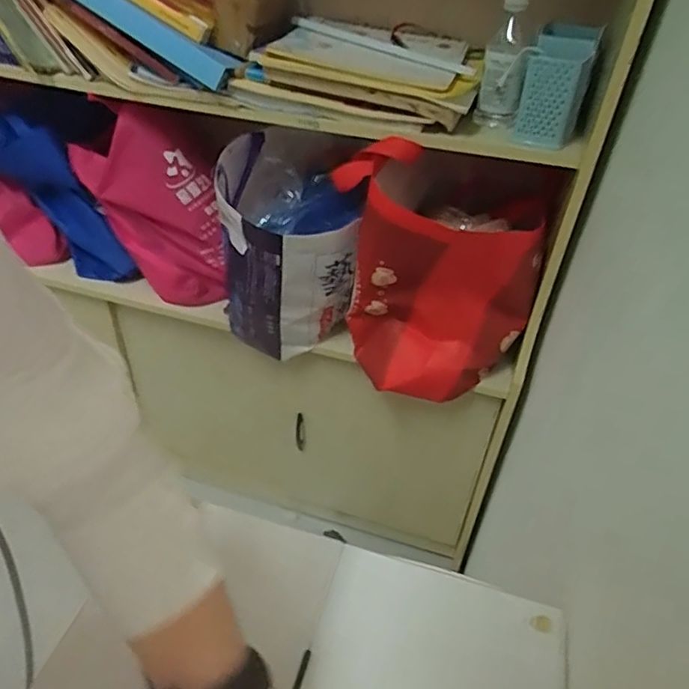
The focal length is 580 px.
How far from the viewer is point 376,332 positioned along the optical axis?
958mm

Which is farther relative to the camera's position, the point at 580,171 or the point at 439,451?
the point at 439,451

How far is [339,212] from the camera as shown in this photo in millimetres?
1001

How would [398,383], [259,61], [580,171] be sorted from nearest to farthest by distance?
1. [580,171]
2. [259,61]
3. [398,383]

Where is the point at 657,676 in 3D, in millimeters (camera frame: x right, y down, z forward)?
(472, 500, 867)

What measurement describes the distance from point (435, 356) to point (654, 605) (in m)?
0.486

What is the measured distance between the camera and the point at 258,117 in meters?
0.882

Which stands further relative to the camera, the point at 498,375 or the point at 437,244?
the point at 498,375

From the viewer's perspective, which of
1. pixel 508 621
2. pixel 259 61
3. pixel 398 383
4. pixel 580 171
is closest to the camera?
pixel 508 621

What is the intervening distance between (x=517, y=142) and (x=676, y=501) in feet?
1.762

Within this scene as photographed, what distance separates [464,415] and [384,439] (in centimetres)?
18.8

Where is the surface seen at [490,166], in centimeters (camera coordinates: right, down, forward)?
(22.5, -27.5, 89.0)

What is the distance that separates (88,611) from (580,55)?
80.8cm

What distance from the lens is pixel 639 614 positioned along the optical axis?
86.4 centimetres

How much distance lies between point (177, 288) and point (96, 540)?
83.8cm

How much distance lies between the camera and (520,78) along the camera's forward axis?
79.4cm

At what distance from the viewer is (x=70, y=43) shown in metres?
0.894

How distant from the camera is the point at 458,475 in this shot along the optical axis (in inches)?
44.24

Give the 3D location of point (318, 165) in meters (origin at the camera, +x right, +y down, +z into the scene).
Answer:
(-0.048, -0.333, 1.074)

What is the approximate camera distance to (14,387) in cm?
23.8

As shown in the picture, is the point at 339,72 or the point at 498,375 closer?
the point at 339,72

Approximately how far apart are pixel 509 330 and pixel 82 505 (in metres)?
0.751

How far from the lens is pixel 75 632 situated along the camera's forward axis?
18.89 inches
